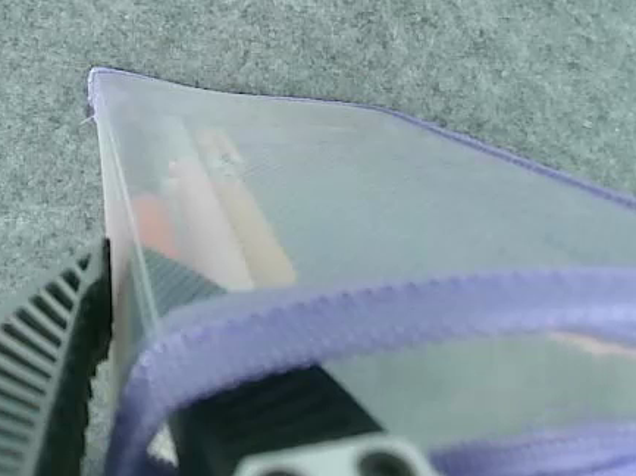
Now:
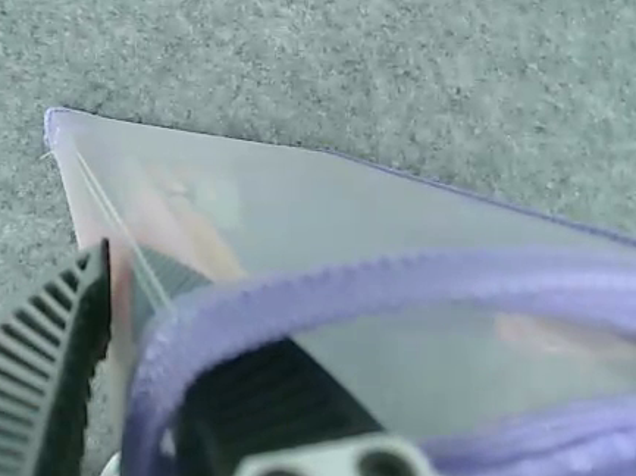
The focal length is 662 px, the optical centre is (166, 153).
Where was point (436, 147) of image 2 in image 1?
[462, 95]
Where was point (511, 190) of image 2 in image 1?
[546, 133]
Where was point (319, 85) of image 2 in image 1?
[332, 42]
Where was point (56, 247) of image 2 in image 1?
[73, 236]
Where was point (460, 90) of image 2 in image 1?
[483, 32]
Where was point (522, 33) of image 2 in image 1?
out of view
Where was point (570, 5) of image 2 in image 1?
out of view
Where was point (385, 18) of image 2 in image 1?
out of view
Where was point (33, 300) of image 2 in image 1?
on the gripper
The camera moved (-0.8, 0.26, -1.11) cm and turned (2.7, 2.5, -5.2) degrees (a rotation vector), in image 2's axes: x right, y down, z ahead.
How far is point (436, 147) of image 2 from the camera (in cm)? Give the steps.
Match in image 1: (462, 95)
Lens distortion: small
With the camera's turn undone = (462, 95) rotated by (-2.7, -2.5, 5.2) degrees = (430, 152)
Disparity in x = 430 - 436 = -6 px, too small to triangulate
Estimated depth ~ 33.5 cm
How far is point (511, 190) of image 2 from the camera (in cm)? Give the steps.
Match in image 1: (546, 133)
Lens distortion: small
With the camera's turn undone = (546, 133) rotated by (-2.7, -2.5, 5.2) degrees = (508, 197)
Disparity in y = 197 - 190 = 7 px, too small to triangulate
Estimated depth ~ 34.1 cm
